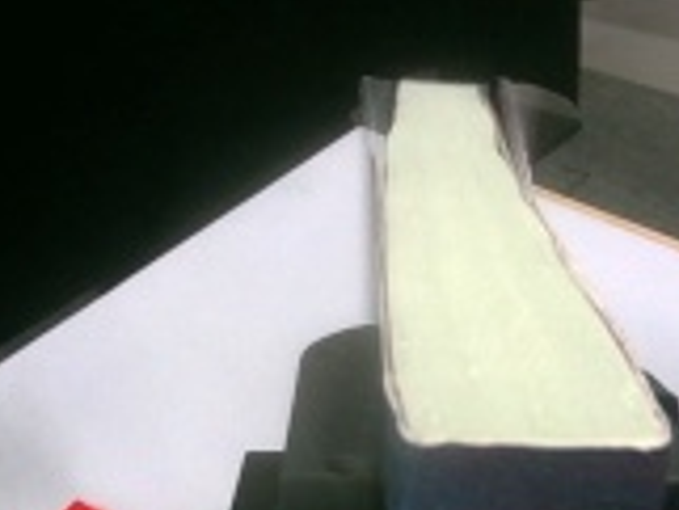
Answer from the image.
<question>Is the point at [470, 10] less than 130 centimetres from the camera? Write 1 for yes and 0 for no.</question>
<answer>0</answer>
<question>The book seen at [503, 465] is how far from the camera? I need it in cm. Round it. Write numbers in words.</question>
<answer>Six centimetres</answer>
<question>Looking at this photo, what's the depth of the point at [634, 292]? I need it in cm. Round it. Write numbers in words.</question>
<answer>Fifty centimetres</answer>
<question>Based on this photo, what's the distance between the point at [158, 322] and the book seen at [503, 465]? I need it in cm. Round it. Write numbers in words.</question>
<answer>Fifty-two centimetres</answer>
<question>How far back from the point at [676, 335] is the point at [158, 322] along the optical axis? I need it in cm. Round it. Write numbers in words.</question>
<answer>Ten centimetres</answer>
<question>Measure how far the point at [250, 385] and the point at [638, 288] are from each other. I need it in cm. Round it. Write numbers in words.</question>
<answer>Twenty-two centimetres</answer>
